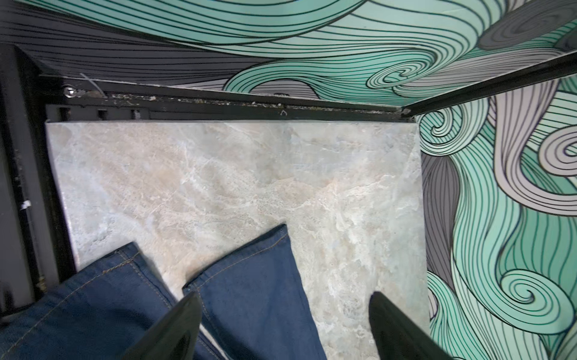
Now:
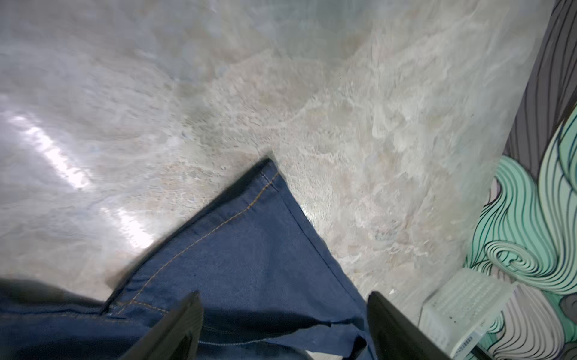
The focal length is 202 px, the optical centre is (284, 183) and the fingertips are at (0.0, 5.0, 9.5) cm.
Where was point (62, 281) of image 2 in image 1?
[170, 263]
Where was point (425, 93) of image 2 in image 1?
[363, 212]
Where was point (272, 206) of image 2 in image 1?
[282, 250]
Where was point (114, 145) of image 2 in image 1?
[226, 199]
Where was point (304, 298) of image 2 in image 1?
[287, 354]
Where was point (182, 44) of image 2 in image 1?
[263, 169]
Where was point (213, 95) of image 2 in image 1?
[268, 189]
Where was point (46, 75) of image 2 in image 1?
[219, 169]
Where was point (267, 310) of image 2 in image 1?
[260, 353]
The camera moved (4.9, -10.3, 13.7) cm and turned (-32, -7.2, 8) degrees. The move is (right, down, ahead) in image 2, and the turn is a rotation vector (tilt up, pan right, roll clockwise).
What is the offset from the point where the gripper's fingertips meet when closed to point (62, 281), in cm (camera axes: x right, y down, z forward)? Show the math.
Same point in image 1: (170, 263)
Lens distortion: small
Corrected for the turn = (170, 263) rotated by (32, 7.2, -8) degrees = (211, 157)
Disparity in x = 211 - 62 = 149 px
Pixels from centre = 211 - 284 = -73 px
Depth = (focal length × move right - pixels from centre × move ahead) / disparity = (202 × 4.9 - (-73) × 13.7) / 149 = (989.8 - (-1000.1)) / 149 = 1989.9 / 149 = 13.4 cm
Right of the camera ≈ -14.8 cm
Down from the camera ≈ 6.1 cm
From the fingertips = (right, down, depth) - fingertips = (-14.8, 6.1, 13.4) - (0.0, 5.0, 9.5) = (-14.8, 1.1, 3.9) cm
Between the fingers? no
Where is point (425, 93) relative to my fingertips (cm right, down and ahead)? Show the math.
Same point in image 1: (363, 212)
Lens distortion: small
Corrected for the turn = (363, 212) rotated by (32, 7.2, -8) degrees = (400, 76)
Disparity in x = 400 - 425 = -25 px
Pixels from centre = 400 - 284 = 116 px
Depth = (focal length × move right - pixels from centre × move ahead) / disparity = (202 × 4.9 - 116 × 13.7) / (-25) = (989.8 - 1589.2) / (-25) = -599.4 / (-25) = 24.0 cm
Right of the camera ≈ 16.8 cm
Down from the camera ≈ -10.1 cm
From the fingertips = (right, down, depth) - fingertips = (16.8, -10.1, 24.0) - (0.0, 5.0, 9.5) = (16.8, -15.1, 14.5) cm
Between the fingers? no
